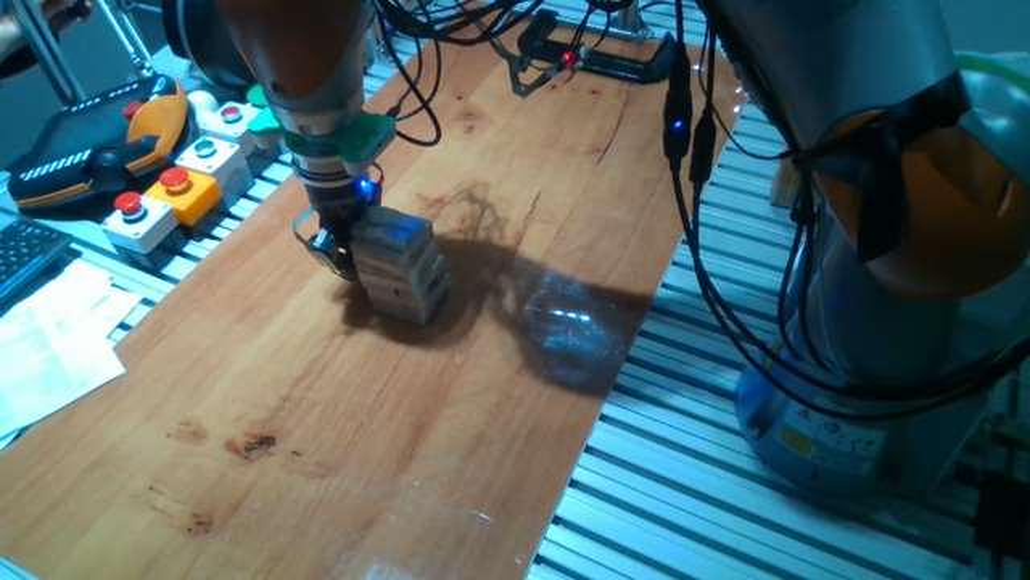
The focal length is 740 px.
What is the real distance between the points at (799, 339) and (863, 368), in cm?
6.3
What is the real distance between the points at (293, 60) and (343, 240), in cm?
28.4
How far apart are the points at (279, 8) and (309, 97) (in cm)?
10.0
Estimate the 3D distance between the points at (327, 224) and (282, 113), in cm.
16.7
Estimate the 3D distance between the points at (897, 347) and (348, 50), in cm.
57.9
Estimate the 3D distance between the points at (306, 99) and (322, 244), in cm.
20.2
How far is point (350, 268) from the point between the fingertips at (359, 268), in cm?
3.6
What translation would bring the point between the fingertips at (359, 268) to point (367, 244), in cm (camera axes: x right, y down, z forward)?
1.4, -3.1, -1.7
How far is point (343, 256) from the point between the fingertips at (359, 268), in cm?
5.9
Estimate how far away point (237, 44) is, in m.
0.704
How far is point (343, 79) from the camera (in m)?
0.741
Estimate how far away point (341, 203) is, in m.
0.863
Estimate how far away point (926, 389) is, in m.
0.664
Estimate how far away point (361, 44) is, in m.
0.740
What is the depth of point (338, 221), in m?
0.892
